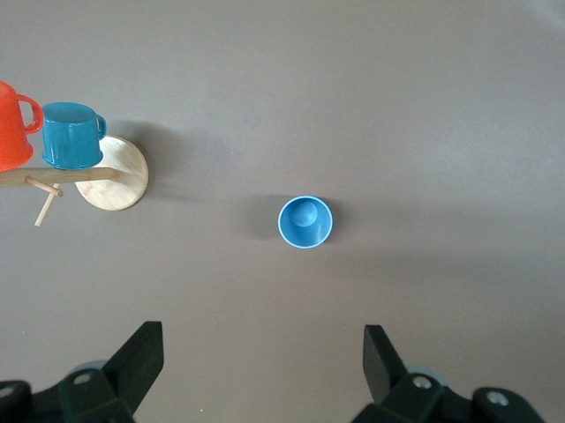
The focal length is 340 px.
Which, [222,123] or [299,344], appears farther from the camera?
[299,344]

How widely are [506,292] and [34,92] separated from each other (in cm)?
90.8

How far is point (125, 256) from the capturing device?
62.7 cm

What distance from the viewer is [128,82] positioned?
1.911 feet

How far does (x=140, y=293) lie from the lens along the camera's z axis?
63.7 cm

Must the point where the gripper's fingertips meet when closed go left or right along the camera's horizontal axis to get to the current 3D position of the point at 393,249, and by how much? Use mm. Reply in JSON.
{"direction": "right", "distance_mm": 203}

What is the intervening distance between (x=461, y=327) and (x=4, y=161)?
0.718m

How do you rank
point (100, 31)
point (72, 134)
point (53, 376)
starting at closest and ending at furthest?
point (72, 134) → point (100, 31) → point (53, 376)

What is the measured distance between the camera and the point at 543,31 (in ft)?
1.810

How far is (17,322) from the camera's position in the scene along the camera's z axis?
652 millimetres

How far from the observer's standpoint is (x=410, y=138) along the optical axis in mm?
582

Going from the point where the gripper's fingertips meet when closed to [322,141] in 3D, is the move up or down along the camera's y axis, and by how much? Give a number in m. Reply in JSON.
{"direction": "up", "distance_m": 0.189}

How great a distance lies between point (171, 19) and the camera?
0.566 meters

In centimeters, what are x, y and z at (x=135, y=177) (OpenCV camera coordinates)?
(-26.0, -6.6, 59.2)

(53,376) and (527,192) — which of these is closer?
(527,192)

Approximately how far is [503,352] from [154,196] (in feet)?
2.307

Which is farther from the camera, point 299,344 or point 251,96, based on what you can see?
point 299,344

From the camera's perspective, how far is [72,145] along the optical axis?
1.476ft

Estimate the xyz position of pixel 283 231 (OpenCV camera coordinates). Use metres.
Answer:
(-0.002, 0.025, 0.534)

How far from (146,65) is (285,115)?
25.2 cm

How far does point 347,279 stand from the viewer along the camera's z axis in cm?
62.1

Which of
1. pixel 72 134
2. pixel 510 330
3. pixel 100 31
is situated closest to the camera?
pixel 72 134

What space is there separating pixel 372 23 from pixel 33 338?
845 mm

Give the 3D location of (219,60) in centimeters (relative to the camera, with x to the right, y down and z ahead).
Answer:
(-11.1, -26.1, 57.3)

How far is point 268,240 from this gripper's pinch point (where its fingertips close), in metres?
0.452

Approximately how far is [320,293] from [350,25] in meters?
0.463

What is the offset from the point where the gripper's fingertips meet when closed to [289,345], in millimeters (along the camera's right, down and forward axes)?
(18, 182, 479)
